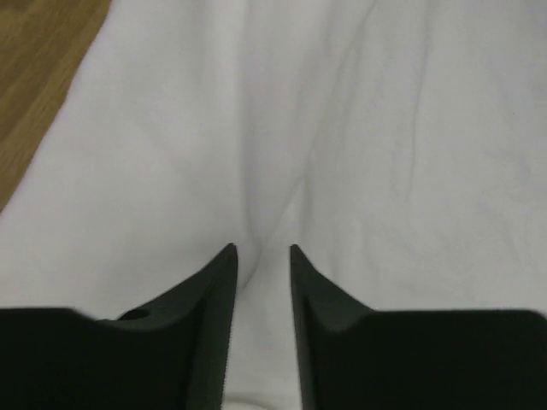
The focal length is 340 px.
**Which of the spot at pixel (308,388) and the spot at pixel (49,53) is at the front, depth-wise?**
The spot at pixel (308,388).

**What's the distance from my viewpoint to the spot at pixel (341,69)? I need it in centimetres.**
16.4cm.

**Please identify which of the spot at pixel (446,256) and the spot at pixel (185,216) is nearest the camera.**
The spot at pixel (185,216).

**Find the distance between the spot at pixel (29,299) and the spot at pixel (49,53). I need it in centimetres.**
11.4cm.

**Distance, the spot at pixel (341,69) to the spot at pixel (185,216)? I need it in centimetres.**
10.6cm.

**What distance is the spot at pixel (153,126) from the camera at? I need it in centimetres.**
15.3cm.

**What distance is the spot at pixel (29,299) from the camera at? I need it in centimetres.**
15.9cm.

